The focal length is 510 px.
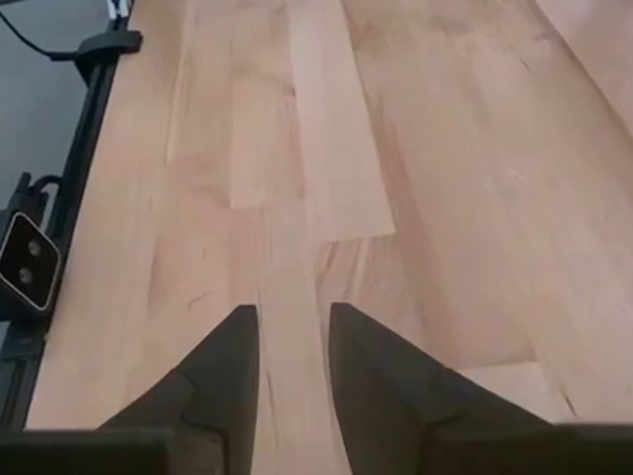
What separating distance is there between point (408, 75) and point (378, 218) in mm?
129

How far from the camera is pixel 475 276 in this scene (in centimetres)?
26.1

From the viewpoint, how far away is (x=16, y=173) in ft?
5.136

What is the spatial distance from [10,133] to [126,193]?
1746 mm

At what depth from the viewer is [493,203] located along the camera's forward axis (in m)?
0.287

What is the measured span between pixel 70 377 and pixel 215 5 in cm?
35.7

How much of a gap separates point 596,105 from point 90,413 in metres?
0.333

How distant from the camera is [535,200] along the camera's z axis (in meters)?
0.285

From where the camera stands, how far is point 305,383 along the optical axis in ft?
0.769

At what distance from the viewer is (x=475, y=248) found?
10.67 inches

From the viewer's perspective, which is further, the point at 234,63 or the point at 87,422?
the point at 234,63

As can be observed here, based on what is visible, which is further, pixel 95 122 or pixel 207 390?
pixel 95 122

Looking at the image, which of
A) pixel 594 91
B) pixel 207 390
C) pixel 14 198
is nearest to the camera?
pixel 207 390

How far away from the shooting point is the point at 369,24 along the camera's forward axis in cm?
40.5

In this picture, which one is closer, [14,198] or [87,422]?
[87,422]

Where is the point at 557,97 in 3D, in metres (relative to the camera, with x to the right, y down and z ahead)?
(0.146, -0.086, 0.332)

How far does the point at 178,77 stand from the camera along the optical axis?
1.295 ft

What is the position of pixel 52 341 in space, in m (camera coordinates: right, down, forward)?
(-0.144, 0.057, 0.259)

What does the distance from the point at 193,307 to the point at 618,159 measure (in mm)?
243

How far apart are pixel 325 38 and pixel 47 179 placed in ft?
0.772

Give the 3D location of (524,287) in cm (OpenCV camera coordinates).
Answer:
(9.8, 2.4, 25.5)

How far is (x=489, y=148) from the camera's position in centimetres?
31.1

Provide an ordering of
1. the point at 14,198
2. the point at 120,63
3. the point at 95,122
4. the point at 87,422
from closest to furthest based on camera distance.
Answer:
the point at 87,422
the point at 14,198
the point at 95,122
the point at 120,63
